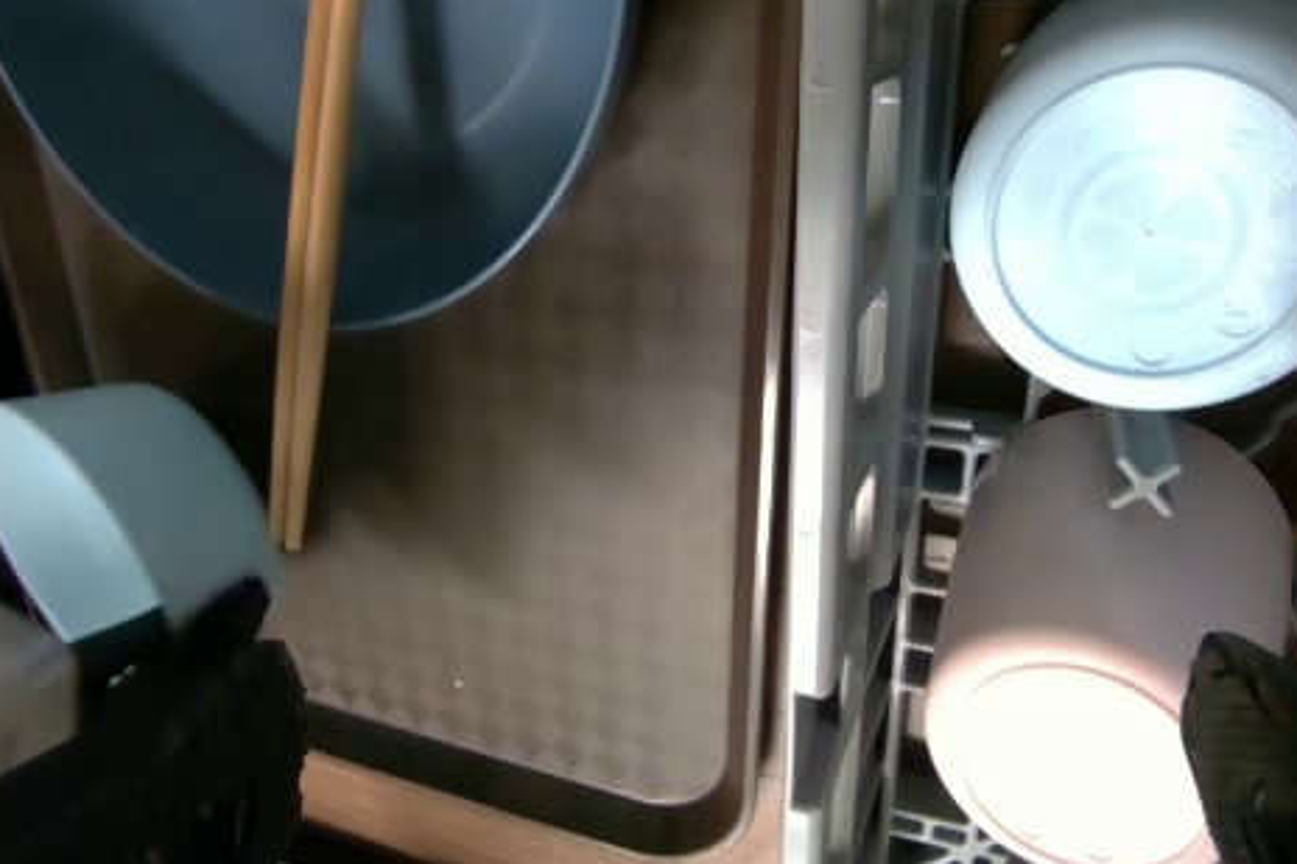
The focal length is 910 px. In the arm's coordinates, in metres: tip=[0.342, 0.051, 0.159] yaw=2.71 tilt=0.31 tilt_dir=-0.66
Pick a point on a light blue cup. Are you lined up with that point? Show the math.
Light blue cup: pixel (121, 501)
Spot straight below the gripper: (849, 439)
Offset right in the image ≈ -0.218 m
Offset up in the image ≈ -0.061 m
Image right, in the arm's axes = (cos(yaw), sin(yaw)) = (cos(2.71), sin(2.71)) = (-0.908, 0.418)
Image up, in the arm's axes = (-sin(yaw), cos(yaw)) = (-0.418, -0.908)
Move = offset right · image right + offset up · image up = -0.218 · (-0.908, 0.418) + (-0.061) · (-0.418, -0.908) = (0.223, -0.036) m
Target = tip + move = (0.342, 0.051) + (0.223, -0.036) = (0.565, 0.015) m
Distance to move = √(0.223² + (-0.036)²) = 0.226 m
Lined up (within 0.02 m)? 0.226 ≥ 0.02, so no
